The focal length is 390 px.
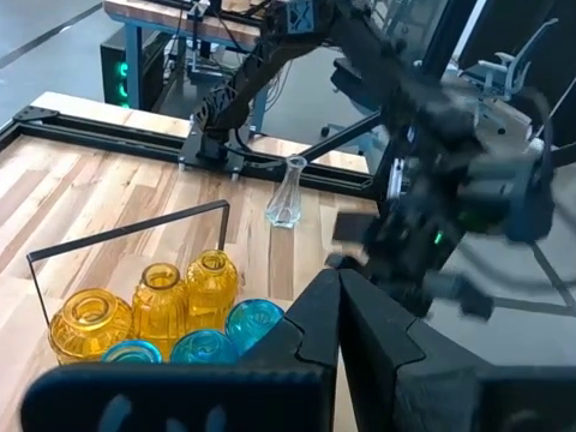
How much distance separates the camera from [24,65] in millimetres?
2878

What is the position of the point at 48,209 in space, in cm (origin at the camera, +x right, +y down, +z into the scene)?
(-38.3, -1.0, 63.8)

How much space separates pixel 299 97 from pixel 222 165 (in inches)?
102.00

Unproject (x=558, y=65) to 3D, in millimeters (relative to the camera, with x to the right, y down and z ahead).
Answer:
(2462, -1371, 3398)

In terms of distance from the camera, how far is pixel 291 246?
0.690m

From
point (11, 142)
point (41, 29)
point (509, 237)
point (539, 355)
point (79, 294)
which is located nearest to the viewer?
point (509, 237)

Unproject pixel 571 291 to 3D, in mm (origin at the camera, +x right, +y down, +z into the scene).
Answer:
(1698, 449, 2223)

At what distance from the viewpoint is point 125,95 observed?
221.7 cm

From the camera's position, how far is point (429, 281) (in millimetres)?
320

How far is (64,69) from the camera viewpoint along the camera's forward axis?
296.3cm

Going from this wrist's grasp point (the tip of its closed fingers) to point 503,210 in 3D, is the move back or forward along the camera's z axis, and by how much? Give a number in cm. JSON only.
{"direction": "forward", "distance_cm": 21.2}

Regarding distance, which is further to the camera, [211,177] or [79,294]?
[211,177]

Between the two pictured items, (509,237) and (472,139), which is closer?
(509,237)

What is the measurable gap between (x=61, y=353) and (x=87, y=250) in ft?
0.878

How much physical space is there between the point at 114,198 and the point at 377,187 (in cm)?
51.8

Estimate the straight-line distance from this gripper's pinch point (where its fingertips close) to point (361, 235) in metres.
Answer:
0.238

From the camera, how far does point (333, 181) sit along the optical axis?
0.855 m

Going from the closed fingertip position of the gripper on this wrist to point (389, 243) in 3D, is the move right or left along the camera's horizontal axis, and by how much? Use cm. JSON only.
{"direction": "right", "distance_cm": 7.7}

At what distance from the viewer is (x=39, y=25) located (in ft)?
11.454

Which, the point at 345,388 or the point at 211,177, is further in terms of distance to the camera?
the point at 211,177

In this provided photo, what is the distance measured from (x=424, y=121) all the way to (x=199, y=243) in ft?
1.372

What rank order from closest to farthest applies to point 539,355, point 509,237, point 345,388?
point 509,237
point 345,388
point 539,355

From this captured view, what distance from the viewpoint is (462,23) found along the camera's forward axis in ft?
1.993

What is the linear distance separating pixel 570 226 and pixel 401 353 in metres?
3.472

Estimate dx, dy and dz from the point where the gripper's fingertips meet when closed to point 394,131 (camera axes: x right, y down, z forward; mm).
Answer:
(93, -106, 281)

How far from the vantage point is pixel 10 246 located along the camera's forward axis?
0.570 m

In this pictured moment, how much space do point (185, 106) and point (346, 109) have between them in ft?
4.407
